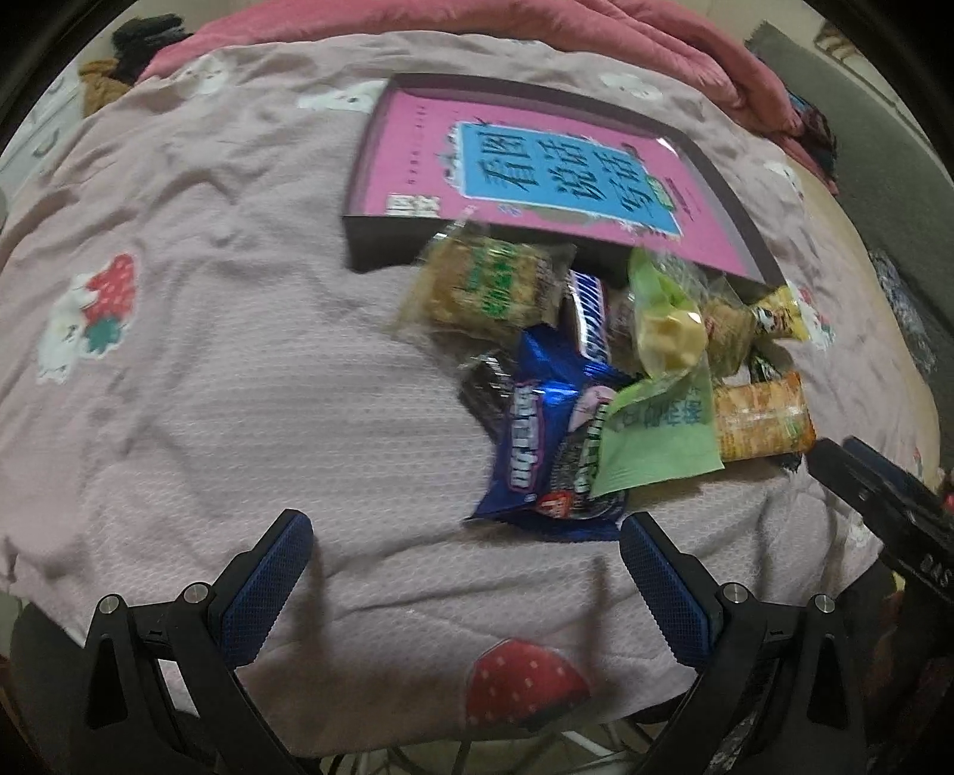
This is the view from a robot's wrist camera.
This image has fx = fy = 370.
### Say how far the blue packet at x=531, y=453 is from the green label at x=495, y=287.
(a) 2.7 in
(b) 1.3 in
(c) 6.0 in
a

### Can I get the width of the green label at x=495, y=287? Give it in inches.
0.7 in

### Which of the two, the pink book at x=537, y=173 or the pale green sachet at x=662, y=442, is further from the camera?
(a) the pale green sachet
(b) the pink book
b

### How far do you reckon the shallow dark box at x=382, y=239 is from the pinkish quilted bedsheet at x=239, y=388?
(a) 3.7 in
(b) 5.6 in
a

